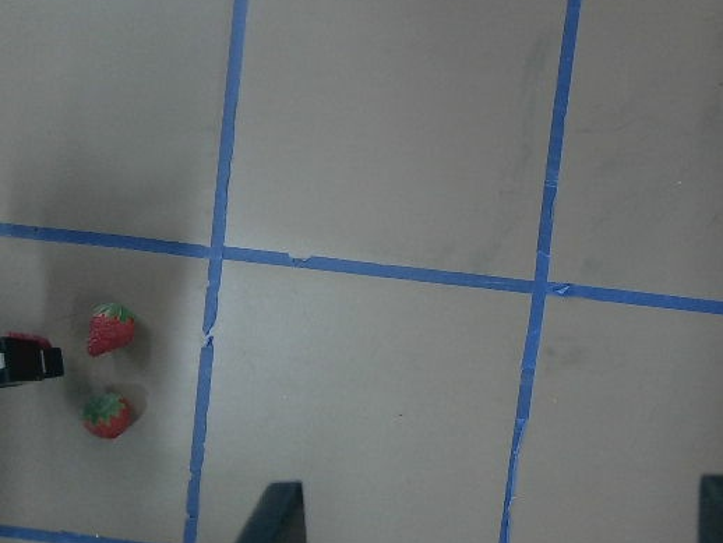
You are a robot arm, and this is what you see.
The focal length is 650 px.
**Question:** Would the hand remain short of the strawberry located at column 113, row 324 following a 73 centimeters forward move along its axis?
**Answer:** no

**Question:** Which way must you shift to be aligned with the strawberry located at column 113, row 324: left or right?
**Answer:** Should be left.

